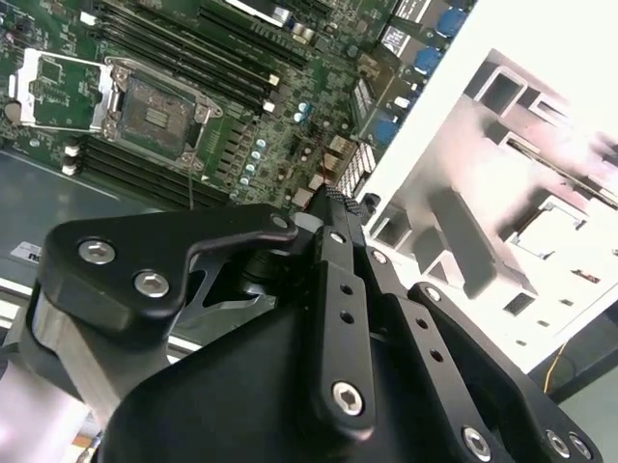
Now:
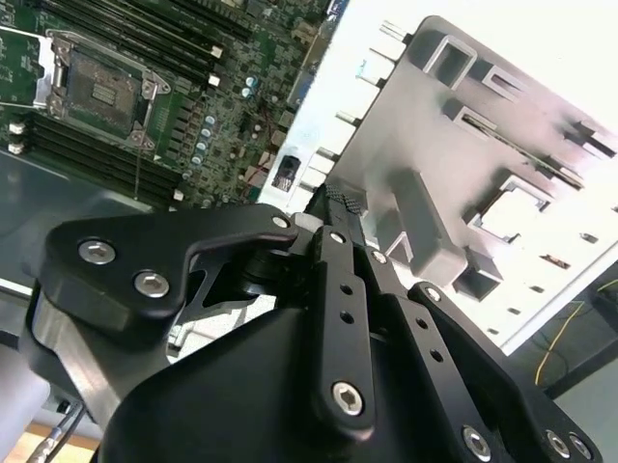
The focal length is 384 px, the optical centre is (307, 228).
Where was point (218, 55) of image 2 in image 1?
[275, 83]
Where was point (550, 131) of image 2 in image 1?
[590, 153]
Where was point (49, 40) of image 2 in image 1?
[110, 67]
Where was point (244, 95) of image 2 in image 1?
[296, 119]
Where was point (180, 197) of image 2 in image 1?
hidden
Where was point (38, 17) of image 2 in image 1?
[98, 46]
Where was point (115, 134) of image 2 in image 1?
[165, 155]
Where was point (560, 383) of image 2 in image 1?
[568, 386]
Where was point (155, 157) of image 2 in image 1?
[203, 177]
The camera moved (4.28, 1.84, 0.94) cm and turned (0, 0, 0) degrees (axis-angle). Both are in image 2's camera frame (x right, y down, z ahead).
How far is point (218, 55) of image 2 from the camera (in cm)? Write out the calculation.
Match in image 1: (275, 83)
Lens distortion: small
With the camera's turn undone = (275, 83) rotated by (0, 0, 0) degrees = (275, 83)
Parallax in x = 275 - 218 = 57 px
Pixels from centre = 275 - 307 = -32 px
Depth = (focal length * move right - pixels from centre * move ahead) / parallax = (384 * 4.28 - (-32) * 0.94) / 57 = (1643.52 - (-30.08)) / 57 = 1673.6 / 57 = 29.4 cm
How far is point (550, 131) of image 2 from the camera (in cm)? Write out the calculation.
Match in image 1: (590, 153)
Lens distortion: small
With the camera's turn undone = (590, 153) rotated by (0, 0, 0) degrees = (590, 153)
Parallax in x = 590 - 550 = 40 px
Pixels from centre = 590 - 307 = 283 px
Depth = (focal length * move right - pixels from centre * move ahead) / parallax = (384 * 4.28 - 283 * 0.94) / 40 = (1643.52 - 266.02) / 40 = 1377.5 / 40 = 34.4 cm
